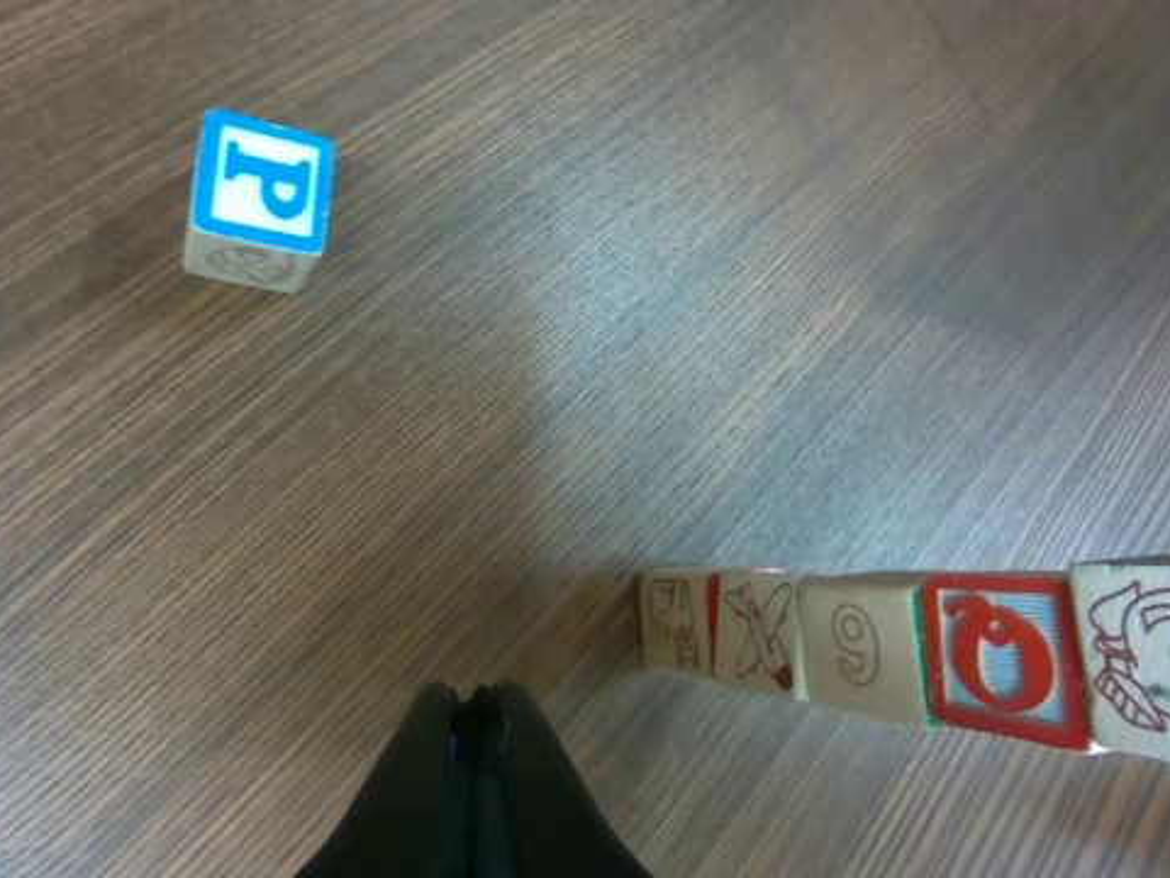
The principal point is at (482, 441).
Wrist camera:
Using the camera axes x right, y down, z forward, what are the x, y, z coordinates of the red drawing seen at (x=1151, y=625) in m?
[0.107, 0.029, 0.125]
